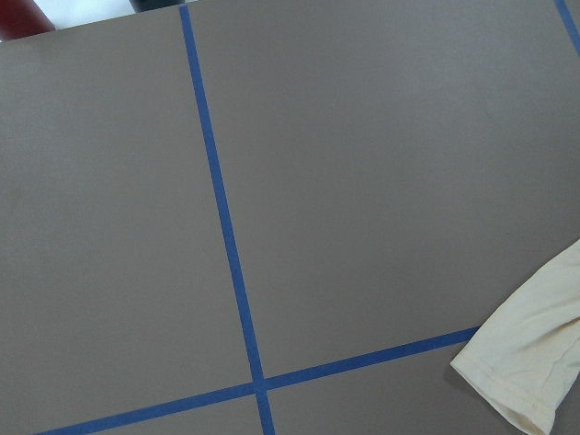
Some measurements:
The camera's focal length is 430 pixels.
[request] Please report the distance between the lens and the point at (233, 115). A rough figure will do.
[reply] ~44 cm
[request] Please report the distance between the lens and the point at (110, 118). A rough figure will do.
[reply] ~44 cm
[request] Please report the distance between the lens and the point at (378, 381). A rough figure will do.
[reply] ~38 cm
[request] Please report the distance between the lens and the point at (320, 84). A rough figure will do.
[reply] ~45 cm
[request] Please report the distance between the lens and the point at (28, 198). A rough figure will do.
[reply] ~42 cm
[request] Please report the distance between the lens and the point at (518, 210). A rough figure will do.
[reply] ~41 cm
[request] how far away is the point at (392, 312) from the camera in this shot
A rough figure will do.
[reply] ~39 cm
